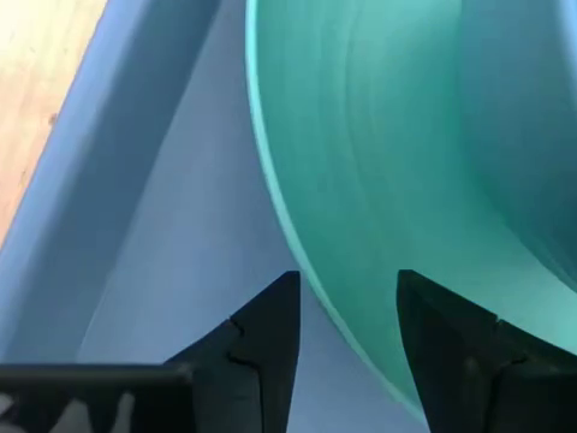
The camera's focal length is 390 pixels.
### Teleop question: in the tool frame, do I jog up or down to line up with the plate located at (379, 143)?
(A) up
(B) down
A

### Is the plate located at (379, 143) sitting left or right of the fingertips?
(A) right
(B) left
A

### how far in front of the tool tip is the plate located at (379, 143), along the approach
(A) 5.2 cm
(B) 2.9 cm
B

